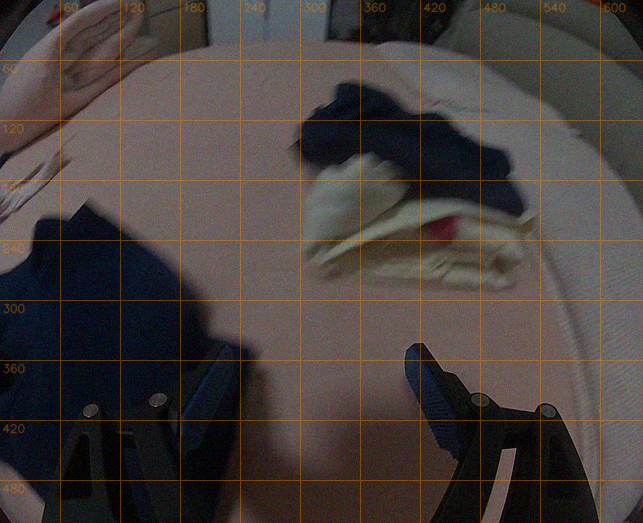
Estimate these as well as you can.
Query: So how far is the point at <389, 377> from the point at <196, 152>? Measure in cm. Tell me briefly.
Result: Around 24.1 cm, point to point.
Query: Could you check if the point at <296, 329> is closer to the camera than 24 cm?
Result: Yes.
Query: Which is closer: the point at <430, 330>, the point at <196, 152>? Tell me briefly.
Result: The point at <430, 330> is in front.
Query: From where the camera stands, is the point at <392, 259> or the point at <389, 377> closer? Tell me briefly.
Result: It's the point at <389, 377>.
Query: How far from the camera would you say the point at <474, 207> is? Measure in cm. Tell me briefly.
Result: About 12.9 cm.
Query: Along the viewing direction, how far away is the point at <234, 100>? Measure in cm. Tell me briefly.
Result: It's roughly 28.3 cm from the lens.
